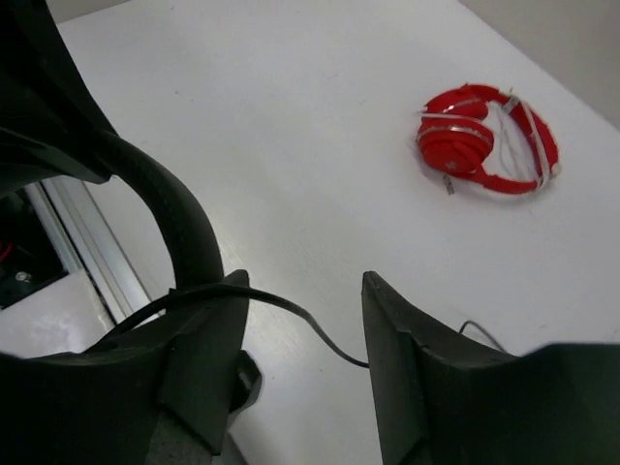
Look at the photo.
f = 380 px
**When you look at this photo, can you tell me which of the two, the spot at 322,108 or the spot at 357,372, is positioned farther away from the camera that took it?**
the spot at 322,108

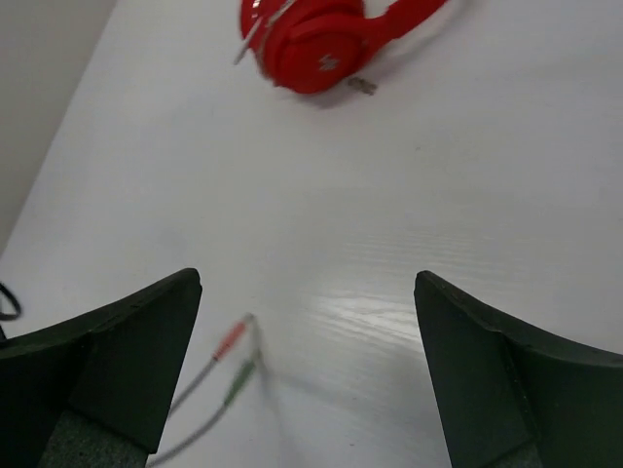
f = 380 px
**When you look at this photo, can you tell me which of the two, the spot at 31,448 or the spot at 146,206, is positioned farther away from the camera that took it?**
the spot at 146,206

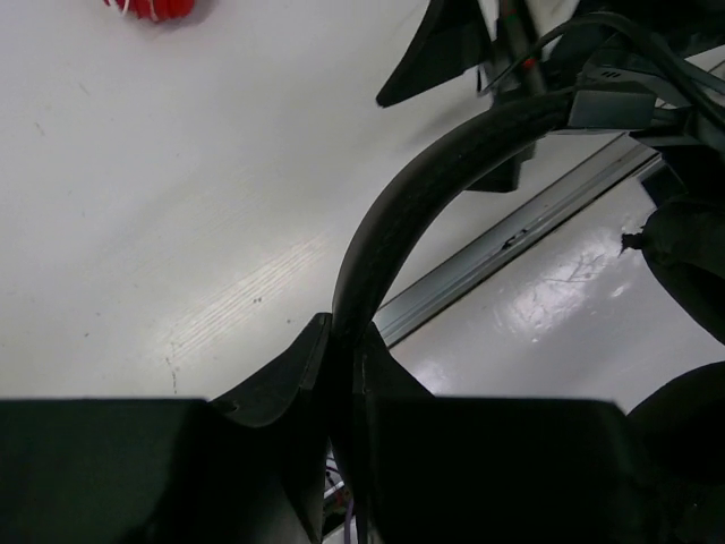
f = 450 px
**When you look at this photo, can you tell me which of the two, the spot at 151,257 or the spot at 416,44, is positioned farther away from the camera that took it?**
the spot at 151,257

